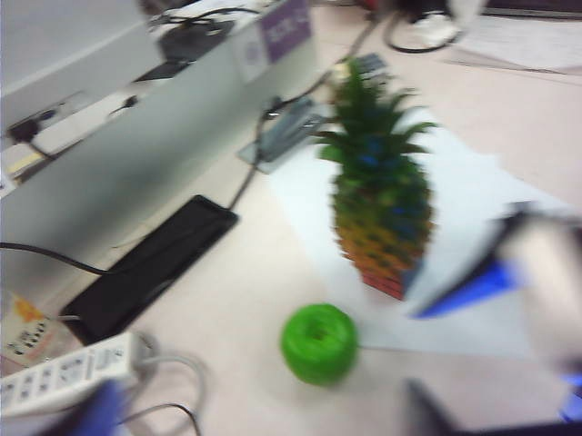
the apple breadth (m):
0.08
